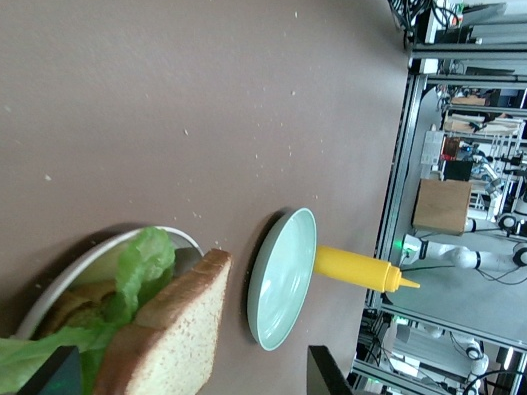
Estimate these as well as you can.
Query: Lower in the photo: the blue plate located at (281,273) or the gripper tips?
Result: the gripper tips
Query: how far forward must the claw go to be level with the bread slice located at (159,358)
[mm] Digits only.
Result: 43
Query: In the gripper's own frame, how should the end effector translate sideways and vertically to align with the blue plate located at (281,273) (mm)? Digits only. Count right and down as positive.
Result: [100, 70]
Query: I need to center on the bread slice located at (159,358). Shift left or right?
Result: left
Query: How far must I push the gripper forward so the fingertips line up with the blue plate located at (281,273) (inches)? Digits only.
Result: 15.7
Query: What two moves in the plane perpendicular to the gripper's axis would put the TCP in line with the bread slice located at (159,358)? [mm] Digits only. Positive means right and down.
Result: [-22, 23]
